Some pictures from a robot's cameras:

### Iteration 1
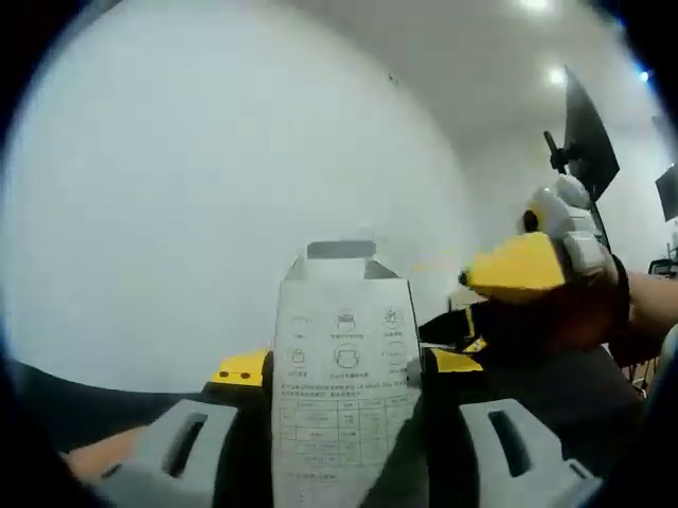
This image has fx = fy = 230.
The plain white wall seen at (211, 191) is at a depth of 378 mm.
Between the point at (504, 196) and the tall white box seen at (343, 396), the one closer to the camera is the tall white box seen at (343, 396).
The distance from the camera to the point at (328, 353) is 88 mm.

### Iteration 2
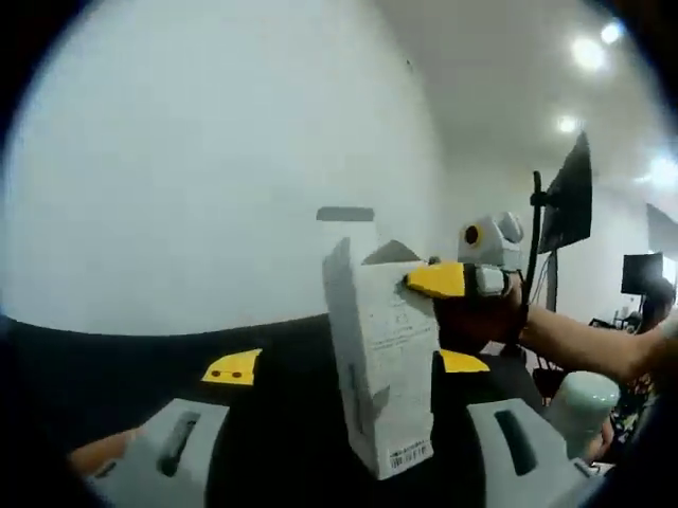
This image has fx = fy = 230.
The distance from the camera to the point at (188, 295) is 343 mm.
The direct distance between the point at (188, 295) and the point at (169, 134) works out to 292 mm.
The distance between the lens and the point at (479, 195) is 2048 mm.
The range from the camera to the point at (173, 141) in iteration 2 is 255 mm.
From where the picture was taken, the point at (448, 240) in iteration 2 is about 2216 mm away.

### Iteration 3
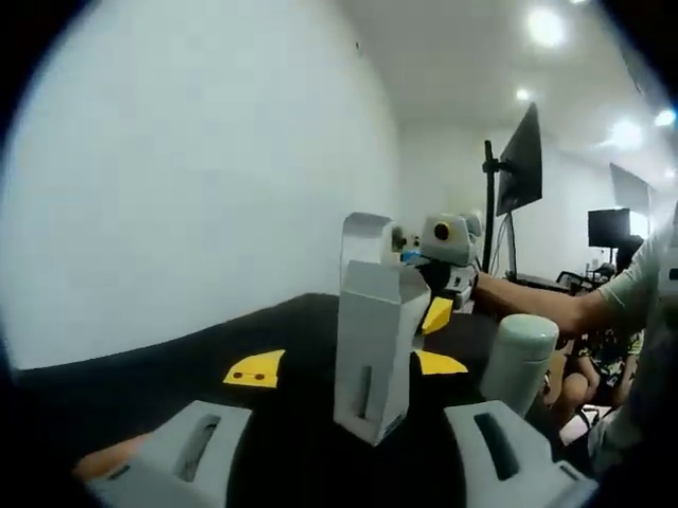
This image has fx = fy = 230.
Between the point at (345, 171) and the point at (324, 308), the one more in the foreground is the point at (324, 308).
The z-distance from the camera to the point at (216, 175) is 424 mm.
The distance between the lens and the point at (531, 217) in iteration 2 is 1738 mm.

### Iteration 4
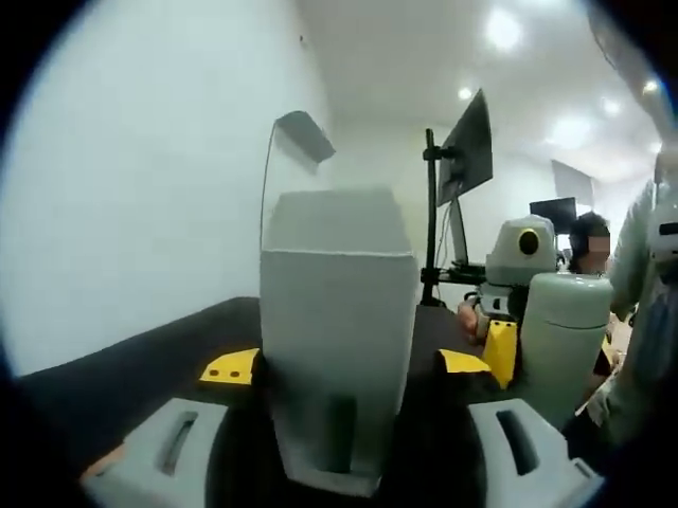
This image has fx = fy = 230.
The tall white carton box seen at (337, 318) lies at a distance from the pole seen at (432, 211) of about 882 mm.
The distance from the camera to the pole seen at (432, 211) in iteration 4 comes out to 860 mm.
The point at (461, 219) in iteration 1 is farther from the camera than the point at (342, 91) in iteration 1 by 774 mm.
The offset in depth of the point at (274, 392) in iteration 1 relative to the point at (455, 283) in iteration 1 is -1174 mm.
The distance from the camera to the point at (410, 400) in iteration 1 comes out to 76 mm.
